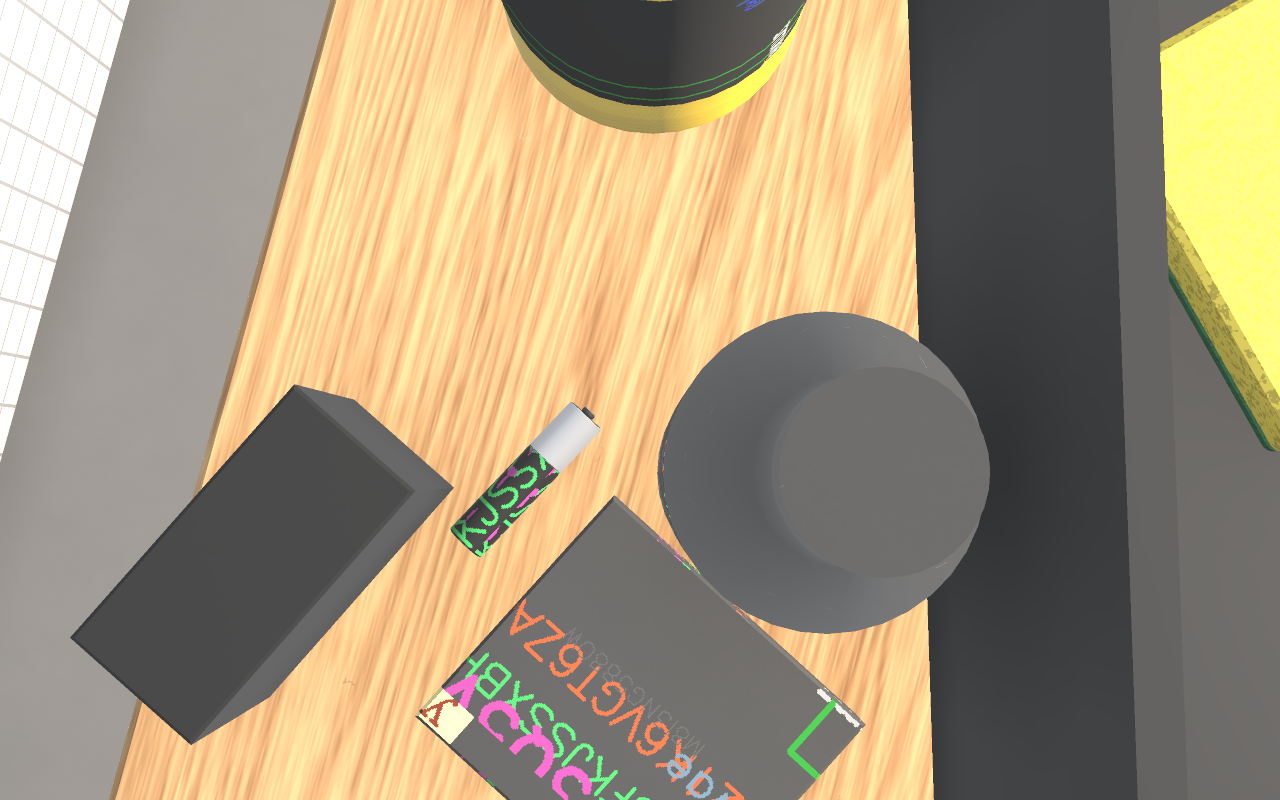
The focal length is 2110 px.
I'm about to grab the bottle at pixel [824, 472]. How wide is it? Measure in cm.
It's about 5.9 cm across.

Given the box at pixel [262, 562] and the bottle at pixel [824, 472], return the one farther from the camera.
Probably the box.

What's the depth of the battery in this frame? Measure in cm.
Its depth is about 52.0 cm.

